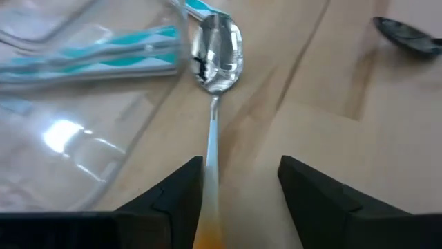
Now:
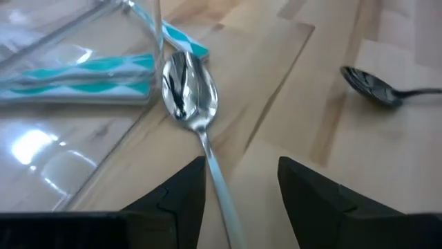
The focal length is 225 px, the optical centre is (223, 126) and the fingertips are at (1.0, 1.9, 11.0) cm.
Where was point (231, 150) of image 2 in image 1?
[262, 112]
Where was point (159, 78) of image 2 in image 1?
[186, 46]
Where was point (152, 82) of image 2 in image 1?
[178, 52]
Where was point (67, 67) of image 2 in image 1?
[98, 44]
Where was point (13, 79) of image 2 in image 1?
[49, 61]
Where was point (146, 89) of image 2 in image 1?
[173, 59]
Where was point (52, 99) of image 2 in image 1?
[89, 77]
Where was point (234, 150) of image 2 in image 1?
[265, 113]
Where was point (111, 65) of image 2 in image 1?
[138, 38]
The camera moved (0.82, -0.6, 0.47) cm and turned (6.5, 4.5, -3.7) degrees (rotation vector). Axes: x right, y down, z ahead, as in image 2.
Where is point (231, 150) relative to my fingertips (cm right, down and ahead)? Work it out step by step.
Same point in image 1: (262, 112)
Lens distortion: small
Corrected for the turn = (262, 112) rotated by (-6.5, -4.5, 3.7) degrees = (244, 140)
Parallax in x = 244 - 231 = 13 px
Pixels from centre = 244 - 223 = 21 px
Depth = (focal length * move right - pixels from centre * move ahead) / parallax = (225 * 0.82 - 21 * 0.47) / 13 = (184.5 - 9.87) / 13 = 174.63 / 13 = 13.4 cm
Right of the camera = (x - centre x) * depth / focal length = (231 - 223) * 13.4 / 225 = 0.5 cm
Down from the camera = (y - centre y) * depth / focal length = (150 - 126) * 13.4 / 225 = 1.4 cm
Offset = (right, down, depth) - fingertips = (0.5, 1.4, 13.4) - (1.0, 1.9, 11.0) = (-0.5, -0.5, 2.4) cm
Between the fingers? no
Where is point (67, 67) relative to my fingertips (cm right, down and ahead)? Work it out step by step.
Same point in image 1: (98, 44)
Lens distortion: small
Corrected for the turn = (98, 44) rotated by (-6.5, -4.5, 3.7) degrees = (84, 60)
Parallax in x = 84 - 67 = 17 px
Pixels from centre = 84 - 223 = -139 px
Depth = (focal length * move right - pixels from centre * move ahead) / parallax = (225 * 0.82 - (-139) * 0.47) / 17 = (184.5 - (-65.33)) / 17 = 249.83 / 17 = 14.7 cm
Right of the camera: about -10.4 cm
Down from the camera: about -3.9 cm
Offset = (right, down, depth) - fingertips = (-10.4, -3.9, 14.7) - (1.0, 1.9, 11.0) = (-11.4, -5.8, 3.7) cm
Between the fingers? no
